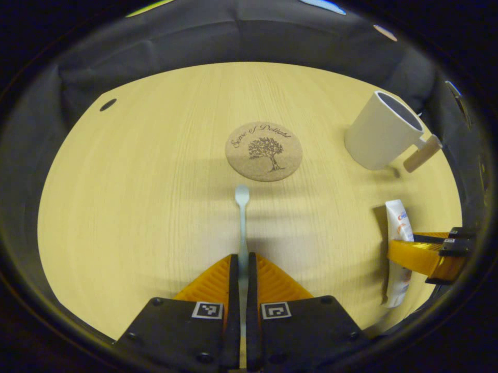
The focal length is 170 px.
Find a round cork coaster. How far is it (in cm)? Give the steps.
Location: (262, 146)
Edge pixels: (225, 151), (302, 151)
Size in pixels = 302 - 225 = 77 px
Real size: about 9.5 cm
Depth = focal length * real size / size in pixels = 170 * 9.5 / 77 = 21.0 cm
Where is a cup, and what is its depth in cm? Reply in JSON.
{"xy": [369, 148], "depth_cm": 16.0}
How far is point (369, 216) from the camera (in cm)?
16.3
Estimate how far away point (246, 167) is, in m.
0.18
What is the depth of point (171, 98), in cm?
24.8
